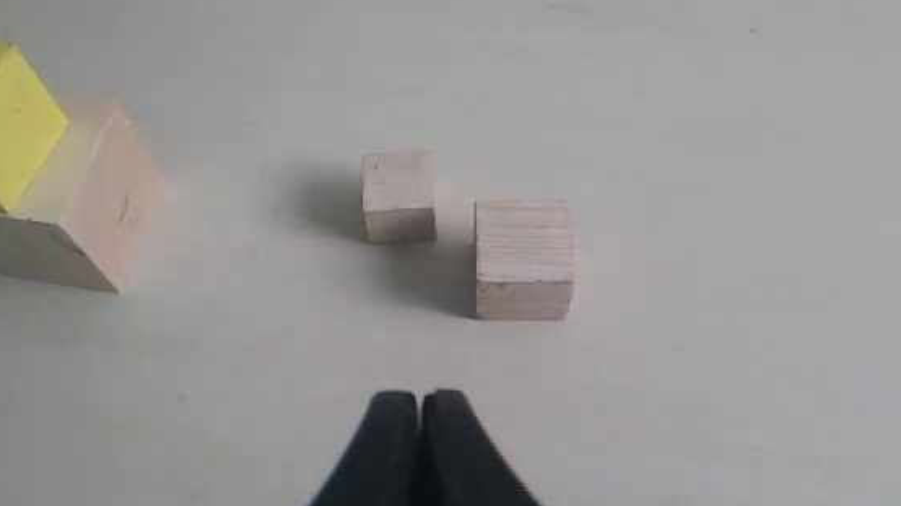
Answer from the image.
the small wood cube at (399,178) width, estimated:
40 millimetres.
